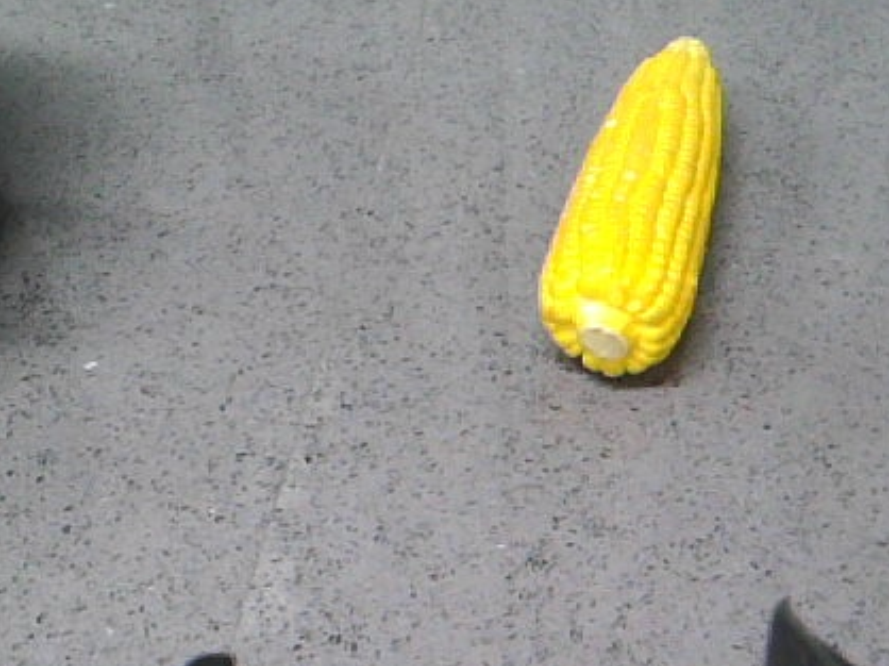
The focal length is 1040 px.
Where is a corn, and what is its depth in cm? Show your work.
Position in the image: (626, 256)
Opposite edges: (576, 180), (708, 227)
Apparent size = √((708 − 576)² + (227 − 180)²) = 140 px
Actual size ≈ 4.9 cm
Depth = focal length × actual size ÷ apparent size = 1040 × 4.9 ÷ 140 = 36.4 cm
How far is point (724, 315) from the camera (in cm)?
38.2
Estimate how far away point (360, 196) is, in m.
0.43
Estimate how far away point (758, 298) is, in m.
0.39
